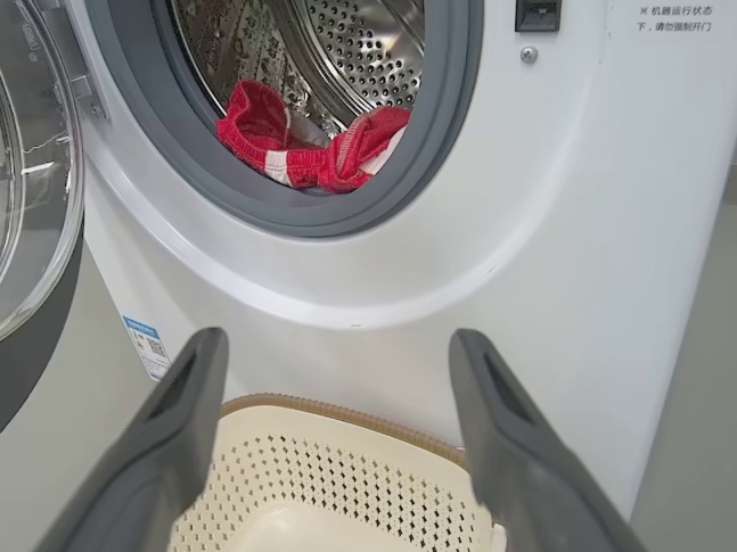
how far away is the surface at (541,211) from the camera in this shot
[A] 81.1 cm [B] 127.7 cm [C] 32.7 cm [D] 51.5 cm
C
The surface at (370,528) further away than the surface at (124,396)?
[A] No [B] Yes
A
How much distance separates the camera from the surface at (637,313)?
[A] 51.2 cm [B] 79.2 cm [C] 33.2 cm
C
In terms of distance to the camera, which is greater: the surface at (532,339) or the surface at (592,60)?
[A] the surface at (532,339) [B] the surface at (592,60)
A
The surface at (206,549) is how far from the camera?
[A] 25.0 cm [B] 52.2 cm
B
